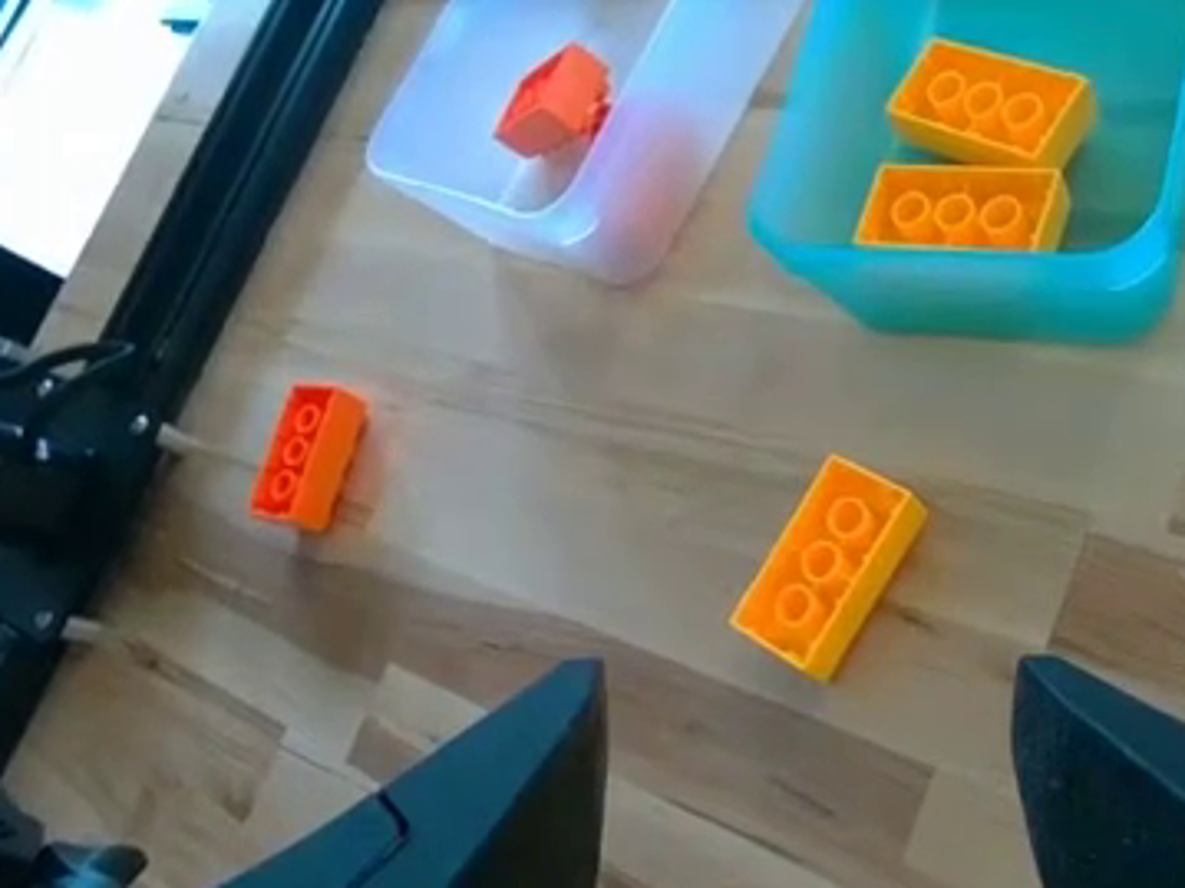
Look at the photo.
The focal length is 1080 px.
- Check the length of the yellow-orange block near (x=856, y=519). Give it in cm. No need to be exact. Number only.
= 6
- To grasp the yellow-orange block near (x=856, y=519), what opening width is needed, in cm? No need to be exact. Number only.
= 4
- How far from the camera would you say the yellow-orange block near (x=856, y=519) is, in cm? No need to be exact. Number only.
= 34
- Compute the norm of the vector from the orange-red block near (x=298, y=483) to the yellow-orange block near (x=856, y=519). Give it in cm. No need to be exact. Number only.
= 26
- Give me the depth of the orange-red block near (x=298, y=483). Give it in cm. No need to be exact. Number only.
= 47
